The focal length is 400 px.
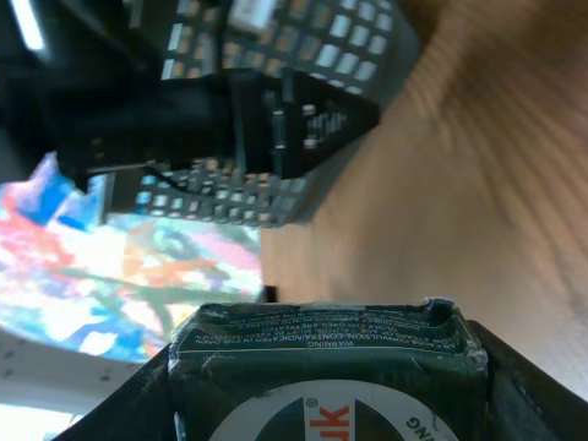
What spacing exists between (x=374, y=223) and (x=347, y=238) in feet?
0.195

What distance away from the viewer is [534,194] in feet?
0.822

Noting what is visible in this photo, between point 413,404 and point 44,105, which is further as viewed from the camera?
point 44,105

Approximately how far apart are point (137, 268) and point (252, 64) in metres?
0.973

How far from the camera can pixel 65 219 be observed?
1.080m

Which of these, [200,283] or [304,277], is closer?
[304,277]

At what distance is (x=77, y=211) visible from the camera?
1.063 metres

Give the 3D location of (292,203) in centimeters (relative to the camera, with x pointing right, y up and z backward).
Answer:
(-0.1, 2.4, -57.3)

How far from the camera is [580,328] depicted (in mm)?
205

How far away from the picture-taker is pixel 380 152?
45.3 centimetres

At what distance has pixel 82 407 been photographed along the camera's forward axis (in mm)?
407

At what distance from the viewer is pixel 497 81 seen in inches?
11.98

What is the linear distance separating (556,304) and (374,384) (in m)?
0.203

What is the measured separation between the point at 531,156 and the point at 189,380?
26.8cm

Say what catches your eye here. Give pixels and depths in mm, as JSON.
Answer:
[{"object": "dark green box", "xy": [320, 349], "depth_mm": 74}]

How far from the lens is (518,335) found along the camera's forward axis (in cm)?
23.9

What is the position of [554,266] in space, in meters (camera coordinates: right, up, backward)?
(0.156, -0.027, -0.227)

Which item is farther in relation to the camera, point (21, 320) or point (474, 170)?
point (21, 320)
